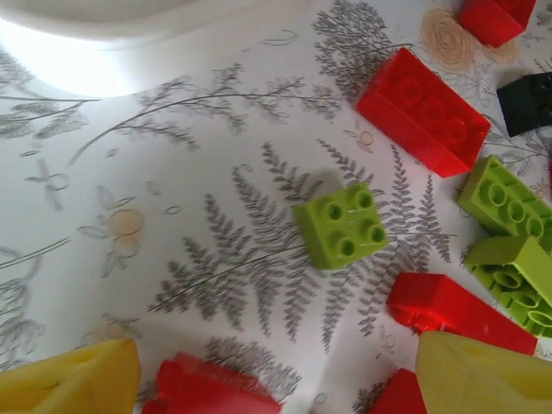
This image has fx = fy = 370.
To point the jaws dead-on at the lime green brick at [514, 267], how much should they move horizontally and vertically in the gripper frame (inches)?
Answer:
4.9 inches to the right, then 1.3 inches down
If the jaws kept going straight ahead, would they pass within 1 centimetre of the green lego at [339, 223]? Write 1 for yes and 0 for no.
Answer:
0
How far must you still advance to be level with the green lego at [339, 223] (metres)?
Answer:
~0.074 metres
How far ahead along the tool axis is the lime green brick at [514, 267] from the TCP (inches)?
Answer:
~3.5 inches
